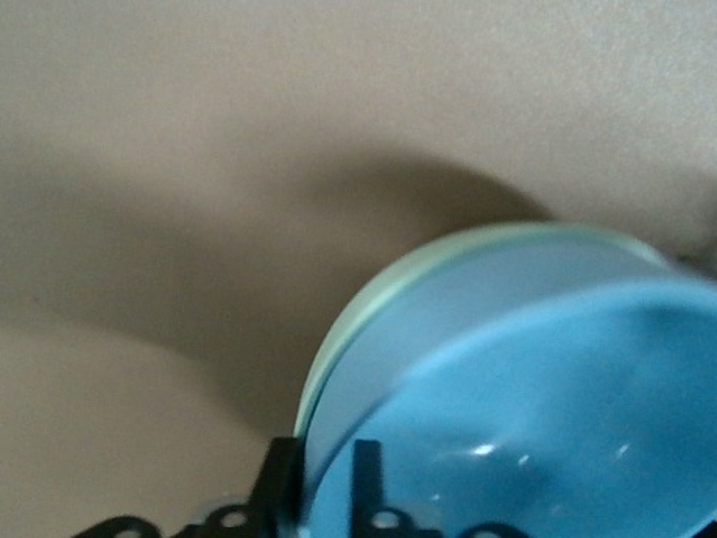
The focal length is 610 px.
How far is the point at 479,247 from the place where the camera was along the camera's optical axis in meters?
0.17

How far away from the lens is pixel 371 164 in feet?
0.64

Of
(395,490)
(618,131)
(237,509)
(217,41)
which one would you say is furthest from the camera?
(395,490)

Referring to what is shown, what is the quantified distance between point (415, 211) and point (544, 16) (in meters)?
0.07

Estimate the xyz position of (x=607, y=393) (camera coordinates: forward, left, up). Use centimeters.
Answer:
(21.6, -9.0, -4.5)

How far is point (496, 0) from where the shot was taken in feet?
0.57

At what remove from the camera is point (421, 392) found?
0.705 ft

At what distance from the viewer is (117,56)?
0.17m

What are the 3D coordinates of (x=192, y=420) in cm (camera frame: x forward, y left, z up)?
(23.5, 6.4, -5.9)

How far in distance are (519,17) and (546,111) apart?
0.099ft

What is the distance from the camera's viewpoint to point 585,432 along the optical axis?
22.4cm

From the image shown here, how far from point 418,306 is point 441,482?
0.10 meters

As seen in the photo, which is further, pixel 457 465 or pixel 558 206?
pixel 457 465

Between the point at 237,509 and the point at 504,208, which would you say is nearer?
the point at 237,509

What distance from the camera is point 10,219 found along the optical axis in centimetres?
19.3

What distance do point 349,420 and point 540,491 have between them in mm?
123

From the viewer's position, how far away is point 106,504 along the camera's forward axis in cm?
25.2

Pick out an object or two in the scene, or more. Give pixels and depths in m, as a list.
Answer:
- green bowl [368,300]: 0.169 m
- blue bowl [593,434]: 0.222 m
